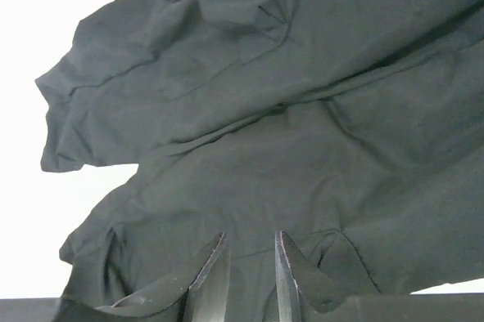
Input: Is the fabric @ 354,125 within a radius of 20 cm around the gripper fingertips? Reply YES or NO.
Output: YES.
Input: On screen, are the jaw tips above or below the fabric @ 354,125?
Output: Below.
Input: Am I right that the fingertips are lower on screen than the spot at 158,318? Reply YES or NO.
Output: NO.
